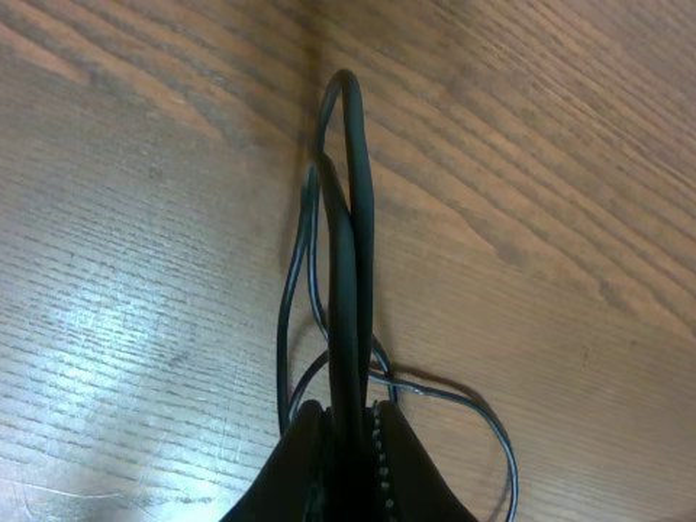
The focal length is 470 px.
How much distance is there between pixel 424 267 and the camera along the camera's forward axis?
26.2cm

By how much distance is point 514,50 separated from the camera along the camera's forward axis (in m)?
0.247

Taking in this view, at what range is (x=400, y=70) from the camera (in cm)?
23.4

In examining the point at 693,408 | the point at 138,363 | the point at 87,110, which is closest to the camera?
the point at 87,110

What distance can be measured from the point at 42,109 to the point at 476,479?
0.317 metres

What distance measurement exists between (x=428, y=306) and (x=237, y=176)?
126 millimetres

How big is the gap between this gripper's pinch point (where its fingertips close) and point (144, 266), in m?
0.164

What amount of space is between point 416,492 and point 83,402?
0.223 meters

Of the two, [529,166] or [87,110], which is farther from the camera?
[529,166]

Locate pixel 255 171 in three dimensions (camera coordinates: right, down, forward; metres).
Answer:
(-0.044, -0.043, 0.228)

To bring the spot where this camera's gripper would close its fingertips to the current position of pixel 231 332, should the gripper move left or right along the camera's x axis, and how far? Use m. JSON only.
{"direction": "left", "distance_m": 0.060}

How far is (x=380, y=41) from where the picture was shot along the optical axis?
9.01 inches

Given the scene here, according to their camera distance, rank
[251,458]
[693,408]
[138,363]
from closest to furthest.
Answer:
[138,363]
[251,458]
[693,408]

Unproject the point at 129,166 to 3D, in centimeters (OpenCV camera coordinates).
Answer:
(-9.9, -4.3, 21.3)

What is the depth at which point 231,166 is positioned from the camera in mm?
224

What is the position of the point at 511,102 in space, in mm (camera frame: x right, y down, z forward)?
(88, -86, 253)

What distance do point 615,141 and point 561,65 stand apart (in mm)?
58

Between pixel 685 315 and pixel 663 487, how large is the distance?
142 millimetres

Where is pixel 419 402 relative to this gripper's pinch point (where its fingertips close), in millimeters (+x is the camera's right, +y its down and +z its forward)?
(43, 51, 186)

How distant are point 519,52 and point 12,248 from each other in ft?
0.871

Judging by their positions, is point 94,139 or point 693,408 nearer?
point 94,139

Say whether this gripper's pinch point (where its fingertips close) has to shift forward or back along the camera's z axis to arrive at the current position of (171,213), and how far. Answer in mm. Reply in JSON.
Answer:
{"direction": "forward", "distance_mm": 127}

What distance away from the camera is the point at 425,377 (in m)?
0.278

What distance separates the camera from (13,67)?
0.194 m

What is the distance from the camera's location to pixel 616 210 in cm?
28.7

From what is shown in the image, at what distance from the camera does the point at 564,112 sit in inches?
10.34

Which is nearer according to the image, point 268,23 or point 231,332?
point 268,23
